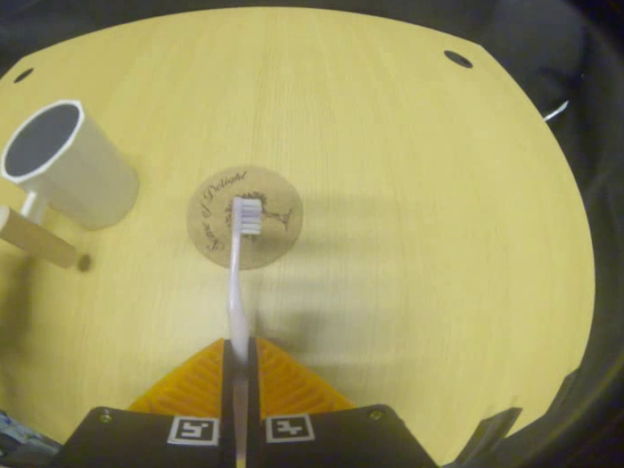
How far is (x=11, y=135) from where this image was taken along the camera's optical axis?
0.177 m

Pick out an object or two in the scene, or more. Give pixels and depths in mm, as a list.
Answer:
- cup (70, 166): 105 mm
- white toothbrush (238, 315): 133 mm
- coaster (274, 239): 187 mm

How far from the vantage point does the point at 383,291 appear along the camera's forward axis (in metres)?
0.188

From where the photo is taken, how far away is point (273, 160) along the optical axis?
0.688 feet

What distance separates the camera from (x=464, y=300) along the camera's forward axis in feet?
0.641

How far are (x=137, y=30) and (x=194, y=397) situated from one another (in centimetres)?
53.7

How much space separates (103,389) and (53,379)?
49 mm

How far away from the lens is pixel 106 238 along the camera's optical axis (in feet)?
0.547

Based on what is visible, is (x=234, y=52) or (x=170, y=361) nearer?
(x=170, y=361)

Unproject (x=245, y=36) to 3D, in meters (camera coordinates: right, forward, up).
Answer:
(-0.067, 0.287, 0.297)

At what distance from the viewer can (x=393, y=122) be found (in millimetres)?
246

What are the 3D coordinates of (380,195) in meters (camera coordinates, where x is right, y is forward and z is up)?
(0.053, 0.213, 0.032)

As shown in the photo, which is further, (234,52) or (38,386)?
(234,52)

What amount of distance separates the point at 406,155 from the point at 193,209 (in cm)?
18.2

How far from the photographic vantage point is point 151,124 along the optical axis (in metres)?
0.208

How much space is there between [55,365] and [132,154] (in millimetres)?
207

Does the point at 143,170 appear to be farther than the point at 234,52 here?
No

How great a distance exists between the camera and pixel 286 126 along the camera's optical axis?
0.225 metres
